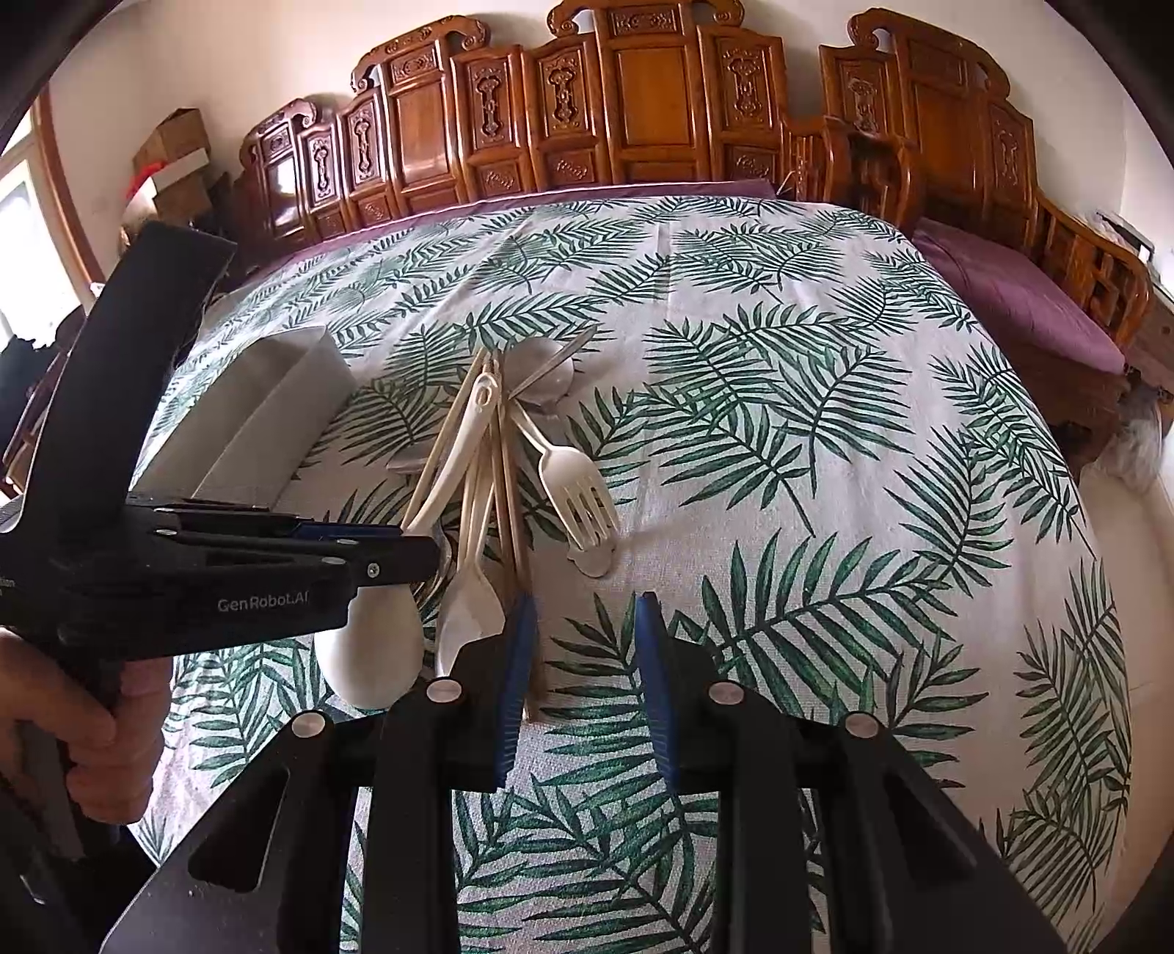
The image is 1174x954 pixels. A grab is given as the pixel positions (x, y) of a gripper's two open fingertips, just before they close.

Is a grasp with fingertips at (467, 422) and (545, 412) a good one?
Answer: Yes

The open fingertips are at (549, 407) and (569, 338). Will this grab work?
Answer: Yes

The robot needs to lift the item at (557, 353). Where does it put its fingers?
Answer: [[453, 450], [566, 433]]

